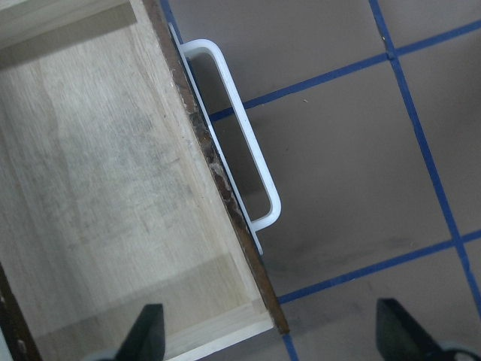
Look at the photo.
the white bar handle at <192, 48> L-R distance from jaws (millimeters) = left by 54
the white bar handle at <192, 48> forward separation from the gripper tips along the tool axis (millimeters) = 148
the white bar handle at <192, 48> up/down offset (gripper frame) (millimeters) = up by 157
